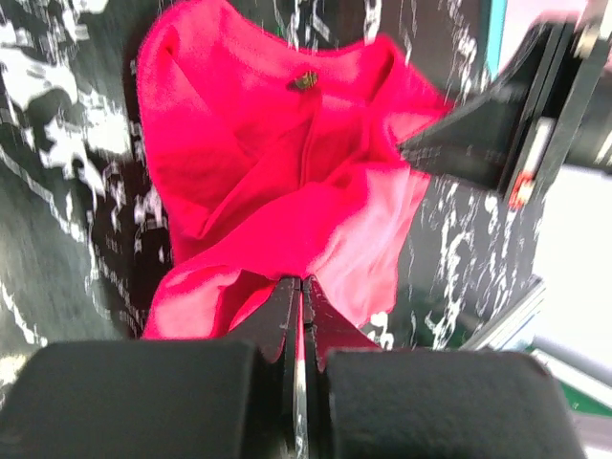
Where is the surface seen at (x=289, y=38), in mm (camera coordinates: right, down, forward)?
(-12, -126, 240)

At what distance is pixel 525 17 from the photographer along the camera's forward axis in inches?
13.96

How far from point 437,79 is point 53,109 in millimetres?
305

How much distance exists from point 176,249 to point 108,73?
0.334ft

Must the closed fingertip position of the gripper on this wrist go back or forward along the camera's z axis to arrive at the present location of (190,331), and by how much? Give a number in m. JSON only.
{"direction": "forward", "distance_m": 0.034}

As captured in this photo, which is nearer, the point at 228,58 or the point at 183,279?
the point at 183,279

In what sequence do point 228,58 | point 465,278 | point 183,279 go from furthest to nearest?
point 465,278, point 228,58, point 183,279

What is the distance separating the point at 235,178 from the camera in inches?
9.29

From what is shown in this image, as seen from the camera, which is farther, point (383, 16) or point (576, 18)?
point (383, 16)

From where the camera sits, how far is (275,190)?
9.81 inches

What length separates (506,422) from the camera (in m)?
0.030

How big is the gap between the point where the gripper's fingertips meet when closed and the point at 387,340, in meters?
0.323

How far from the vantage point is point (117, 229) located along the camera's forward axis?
0.214 metres

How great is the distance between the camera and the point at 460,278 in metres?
0.502

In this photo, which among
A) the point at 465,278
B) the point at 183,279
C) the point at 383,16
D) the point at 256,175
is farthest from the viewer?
the point at 465,278

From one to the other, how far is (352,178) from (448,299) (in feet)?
1.064

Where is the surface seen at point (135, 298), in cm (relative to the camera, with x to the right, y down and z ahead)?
(-10.8, 4.1, 23.3)

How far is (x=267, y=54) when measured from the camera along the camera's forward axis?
229 mm

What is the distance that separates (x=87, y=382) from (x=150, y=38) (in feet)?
0.657

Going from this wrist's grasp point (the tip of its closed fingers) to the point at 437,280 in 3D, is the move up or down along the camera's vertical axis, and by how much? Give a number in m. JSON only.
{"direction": "down", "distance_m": 0.040}

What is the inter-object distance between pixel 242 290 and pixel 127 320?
4.08 inches

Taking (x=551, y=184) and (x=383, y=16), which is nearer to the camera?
(x=551, y=184)

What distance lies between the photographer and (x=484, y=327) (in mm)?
614

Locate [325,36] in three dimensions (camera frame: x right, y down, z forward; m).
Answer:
(0.013, -0.136, 0.256)

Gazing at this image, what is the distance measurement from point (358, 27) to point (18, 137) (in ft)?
0.737

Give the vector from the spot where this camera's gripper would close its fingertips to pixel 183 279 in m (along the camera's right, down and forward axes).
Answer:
(-0.055, 0.002, 0.021)

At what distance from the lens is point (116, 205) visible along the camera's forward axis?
0.209 metres
